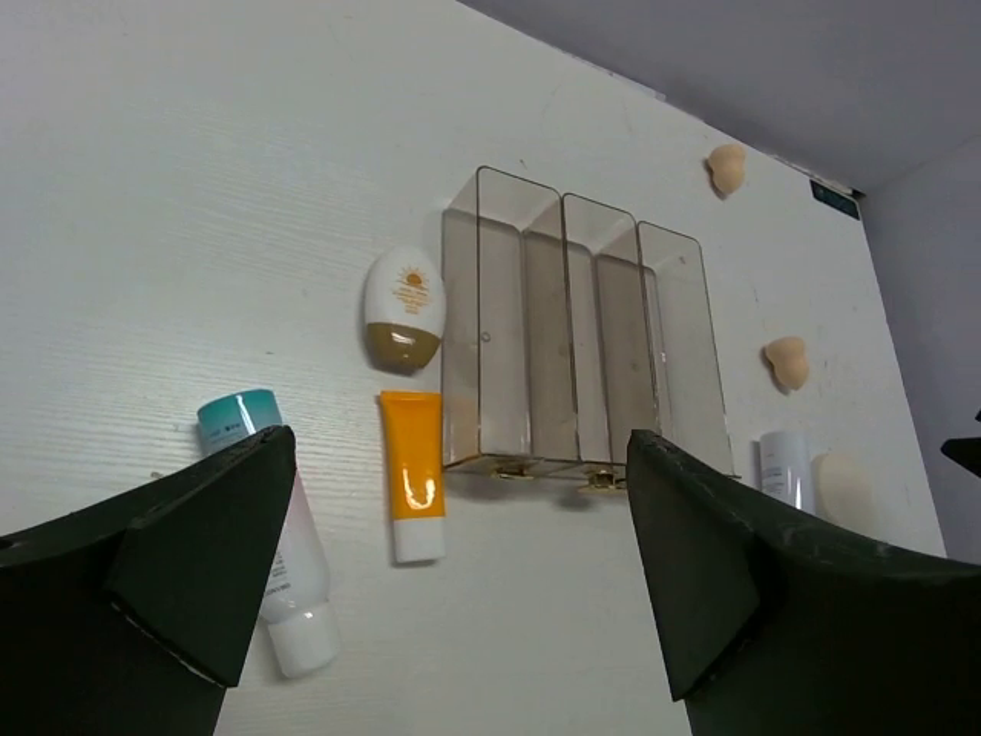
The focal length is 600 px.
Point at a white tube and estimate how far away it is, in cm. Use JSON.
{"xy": [298, 612], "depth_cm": 32.5}
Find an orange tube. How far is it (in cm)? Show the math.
Location: (414, 414)
Endpoints: (410, 393), (417, 560)
Size in the image = sqrt((417 - 410)**2 + (560 - 393)**2) = 167 px
Actual size ~ 11.4 cm
Distance = focal length * actual size / size in the image = 600 * 11.4 / 167 = 41.0 cm
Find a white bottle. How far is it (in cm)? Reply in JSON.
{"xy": [785, 456], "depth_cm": 57.1}
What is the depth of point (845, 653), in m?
0.06
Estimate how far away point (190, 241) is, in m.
0.40
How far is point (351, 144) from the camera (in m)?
0.48
